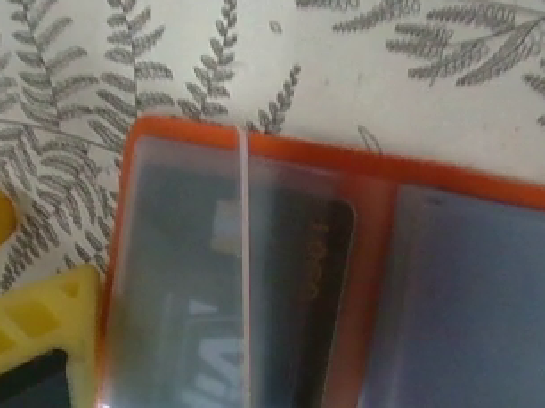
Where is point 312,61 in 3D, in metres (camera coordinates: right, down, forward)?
(0.008, -0.029, 0.146)

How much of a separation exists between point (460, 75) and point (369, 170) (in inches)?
0.95

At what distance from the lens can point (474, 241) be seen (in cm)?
12.9

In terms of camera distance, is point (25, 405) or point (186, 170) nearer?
point (25, 405)

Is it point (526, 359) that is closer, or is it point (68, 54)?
point (526, 359)

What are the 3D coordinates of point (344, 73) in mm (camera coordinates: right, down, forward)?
(14, -26, 142)

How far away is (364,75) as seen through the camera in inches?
5.53

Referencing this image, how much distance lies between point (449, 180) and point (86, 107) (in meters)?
0.09

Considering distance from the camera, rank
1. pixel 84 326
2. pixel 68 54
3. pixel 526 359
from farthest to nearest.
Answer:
1. pixel 68 54
2. pixel 84 326
3. pixel 526 359

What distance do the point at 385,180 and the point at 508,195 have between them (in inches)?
0.90

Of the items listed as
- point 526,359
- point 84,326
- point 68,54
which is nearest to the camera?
point 526,359

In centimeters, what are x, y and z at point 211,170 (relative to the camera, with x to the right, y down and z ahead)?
(-1.4, -0.7, 15.6)

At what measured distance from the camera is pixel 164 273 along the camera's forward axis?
16.4 centimetres

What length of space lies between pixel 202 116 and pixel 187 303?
43mm

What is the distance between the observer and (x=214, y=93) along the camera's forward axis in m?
0.16

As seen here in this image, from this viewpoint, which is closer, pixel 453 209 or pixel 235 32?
pixel 453 209

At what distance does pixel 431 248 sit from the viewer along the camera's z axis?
133 millimetres

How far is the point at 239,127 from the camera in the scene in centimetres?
15.5

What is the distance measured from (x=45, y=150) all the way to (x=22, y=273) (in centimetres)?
3.5

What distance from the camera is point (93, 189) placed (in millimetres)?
176

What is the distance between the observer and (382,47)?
0.14 m

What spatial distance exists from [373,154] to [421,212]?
1.5cm

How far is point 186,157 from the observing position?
0.15 metres
